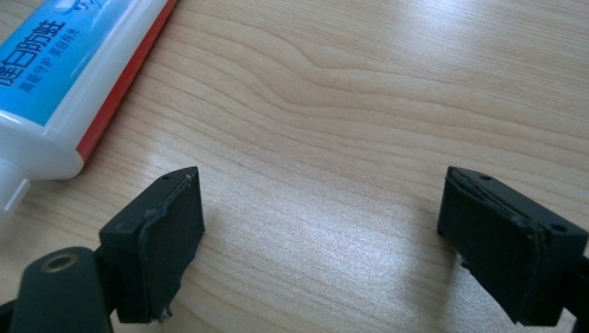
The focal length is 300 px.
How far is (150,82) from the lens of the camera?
136mm

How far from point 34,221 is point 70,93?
48mm

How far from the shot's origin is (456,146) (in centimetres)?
11.9

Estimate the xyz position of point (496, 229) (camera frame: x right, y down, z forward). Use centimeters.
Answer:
(4.3, 1.4, 6.4)

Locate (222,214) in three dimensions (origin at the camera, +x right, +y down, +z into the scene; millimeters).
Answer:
(-25, 17, 107)

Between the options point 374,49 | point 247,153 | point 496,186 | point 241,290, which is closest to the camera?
point 496,186

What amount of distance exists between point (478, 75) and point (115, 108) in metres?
0.16

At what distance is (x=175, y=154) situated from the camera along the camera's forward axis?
0.387 feet

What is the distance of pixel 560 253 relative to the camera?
0.05m

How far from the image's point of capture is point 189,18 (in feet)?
0.51

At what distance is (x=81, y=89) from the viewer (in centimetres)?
10.0

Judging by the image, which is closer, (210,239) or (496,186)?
(496,186)

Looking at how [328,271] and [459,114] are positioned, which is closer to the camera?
[328,271]

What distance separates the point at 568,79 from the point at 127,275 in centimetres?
18.3

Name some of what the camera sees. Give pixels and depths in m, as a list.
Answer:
- tube (68, 77): 0.097 m

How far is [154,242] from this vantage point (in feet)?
0.21

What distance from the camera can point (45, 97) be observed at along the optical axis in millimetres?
91
